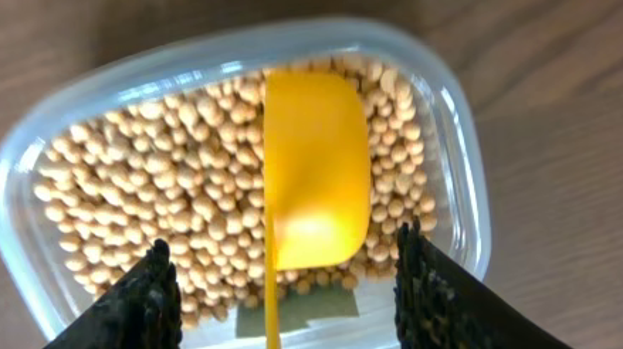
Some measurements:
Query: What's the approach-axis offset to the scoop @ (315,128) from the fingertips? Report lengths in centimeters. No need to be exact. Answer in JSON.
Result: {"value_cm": 5}
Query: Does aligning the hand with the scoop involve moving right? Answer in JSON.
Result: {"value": true}
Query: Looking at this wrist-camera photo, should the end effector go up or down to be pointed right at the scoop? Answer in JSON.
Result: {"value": "up"}
